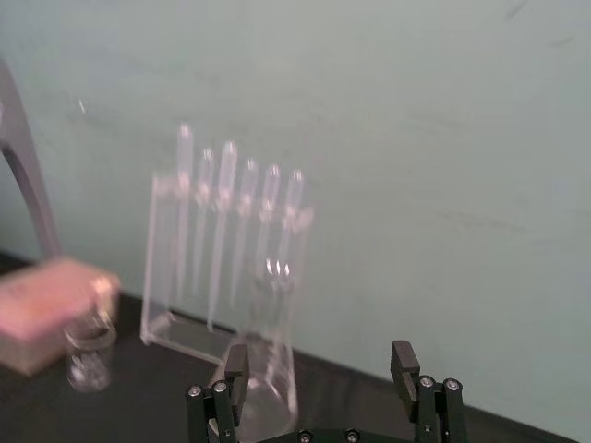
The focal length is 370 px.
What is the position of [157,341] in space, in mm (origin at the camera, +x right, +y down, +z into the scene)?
(-161, 129, 411)

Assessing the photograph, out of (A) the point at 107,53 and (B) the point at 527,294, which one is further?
(A) the point at 107,53

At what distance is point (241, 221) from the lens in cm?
36.8

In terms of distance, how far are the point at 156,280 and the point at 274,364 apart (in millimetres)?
173

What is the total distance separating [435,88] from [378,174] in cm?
16.1

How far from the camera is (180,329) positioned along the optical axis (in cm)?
43.4

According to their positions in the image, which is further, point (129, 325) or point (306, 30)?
point (306, 30)

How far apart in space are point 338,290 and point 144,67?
0.56 m

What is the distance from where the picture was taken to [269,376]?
330mm

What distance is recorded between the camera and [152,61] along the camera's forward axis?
2.227 feet

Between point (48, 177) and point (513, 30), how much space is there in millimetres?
940

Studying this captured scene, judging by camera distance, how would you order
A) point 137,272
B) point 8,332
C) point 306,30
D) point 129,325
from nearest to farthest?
point 8,332, point 129,325, point 306,30, point 137,272

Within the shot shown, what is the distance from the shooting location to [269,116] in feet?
2.12

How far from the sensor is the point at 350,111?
1.996ft

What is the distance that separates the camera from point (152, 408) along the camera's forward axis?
328mm

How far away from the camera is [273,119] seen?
0.65 metres

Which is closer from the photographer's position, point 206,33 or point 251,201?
point 251,201

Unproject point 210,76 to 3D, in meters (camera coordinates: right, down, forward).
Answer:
(-0.162, -0.275, 0.658)

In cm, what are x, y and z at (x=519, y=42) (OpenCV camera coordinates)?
(32.0, -26.9, 52.3)

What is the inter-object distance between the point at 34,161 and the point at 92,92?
0.42 meters

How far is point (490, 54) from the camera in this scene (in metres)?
0.54

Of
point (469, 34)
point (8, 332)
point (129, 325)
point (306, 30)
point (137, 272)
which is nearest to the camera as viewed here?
point (8, 332)

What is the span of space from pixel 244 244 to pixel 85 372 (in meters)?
0.19
